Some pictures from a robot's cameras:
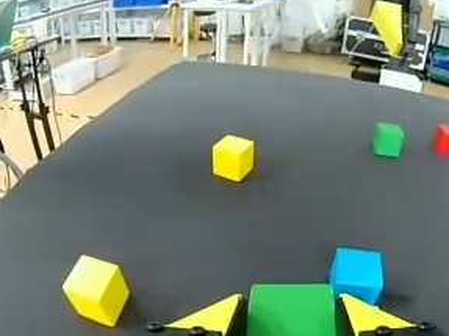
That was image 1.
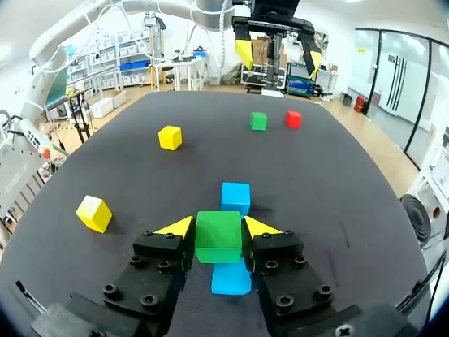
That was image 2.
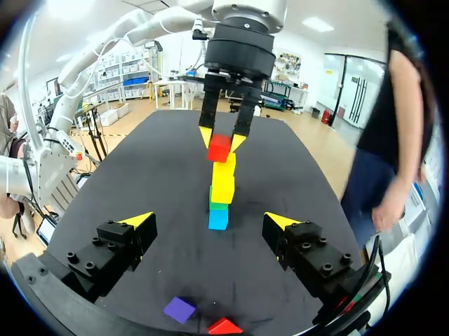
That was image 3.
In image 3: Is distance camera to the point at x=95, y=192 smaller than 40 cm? Yes.
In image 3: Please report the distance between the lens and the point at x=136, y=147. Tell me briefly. 42.5 cm.
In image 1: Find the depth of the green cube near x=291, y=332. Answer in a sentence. The camera is 9.3 cm from the green cube near x=291, y=332.
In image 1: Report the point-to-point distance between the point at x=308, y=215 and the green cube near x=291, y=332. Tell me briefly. About 19.2 cm, straight-line.
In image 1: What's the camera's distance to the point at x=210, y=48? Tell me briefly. Estimated at 380.3 cm.
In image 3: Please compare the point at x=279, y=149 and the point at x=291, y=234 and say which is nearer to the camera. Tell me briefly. The point at x=291, y=234.
